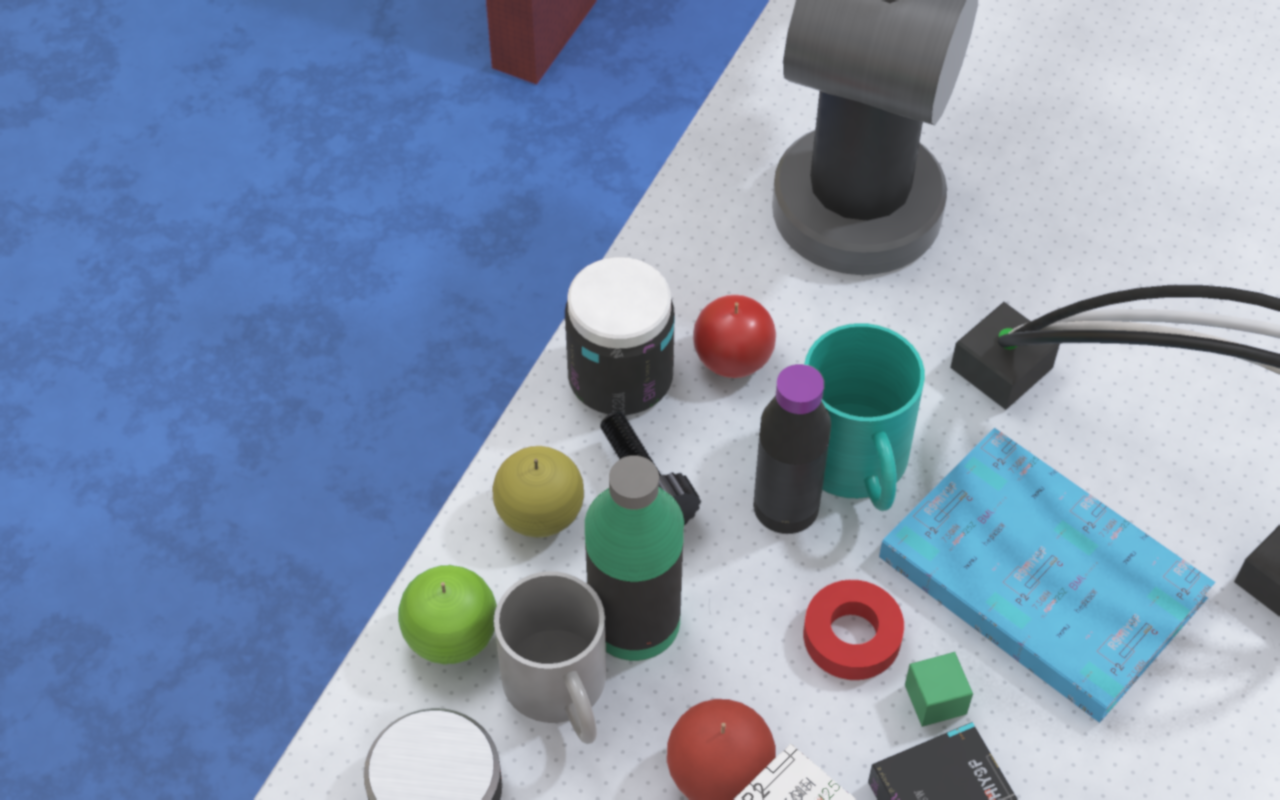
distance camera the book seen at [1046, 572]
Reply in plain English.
Looking through the camera, the book seen at [1046, 572] is about 4.4 feet away.
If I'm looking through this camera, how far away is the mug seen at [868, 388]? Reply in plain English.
The z-distance from the camera to the mug seen at [868, 388] is 4.6 feet.
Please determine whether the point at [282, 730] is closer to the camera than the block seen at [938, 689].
No
